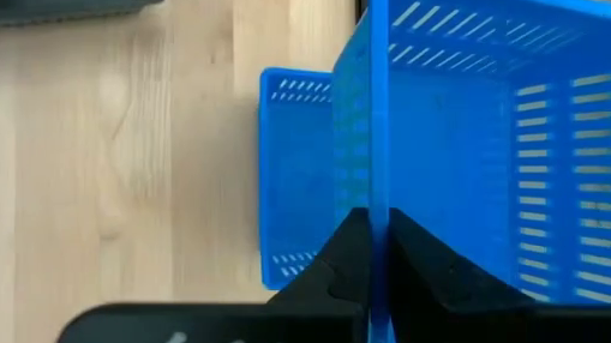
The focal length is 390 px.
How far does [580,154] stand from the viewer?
5.68 inches

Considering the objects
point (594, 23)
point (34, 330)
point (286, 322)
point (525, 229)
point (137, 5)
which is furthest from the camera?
point (34, 330)

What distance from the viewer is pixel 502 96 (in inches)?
6.61

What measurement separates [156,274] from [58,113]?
0.129 metres

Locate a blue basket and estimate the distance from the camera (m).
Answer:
(514, 143), 0.169 m

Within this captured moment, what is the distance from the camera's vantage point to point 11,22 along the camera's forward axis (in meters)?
0.240

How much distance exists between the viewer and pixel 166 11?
29.3 cm

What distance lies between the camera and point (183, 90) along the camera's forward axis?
0.298m

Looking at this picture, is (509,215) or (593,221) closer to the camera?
(593,221)

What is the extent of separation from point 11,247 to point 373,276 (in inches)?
10.44

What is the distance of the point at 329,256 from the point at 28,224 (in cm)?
26.4

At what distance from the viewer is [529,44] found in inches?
5.41

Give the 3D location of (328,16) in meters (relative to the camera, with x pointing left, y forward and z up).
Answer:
(-0.020, 0.341, 0.139)

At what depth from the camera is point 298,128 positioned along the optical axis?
1.050 ft

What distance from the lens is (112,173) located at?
0.923 ft

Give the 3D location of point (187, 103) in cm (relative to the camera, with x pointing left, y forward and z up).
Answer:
(8.8, 29.9, 5.2)

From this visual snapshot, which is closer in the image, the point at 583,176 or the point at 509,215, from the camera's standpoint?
the point at 583,176

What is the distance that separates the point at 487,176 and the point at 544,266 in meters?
0.044
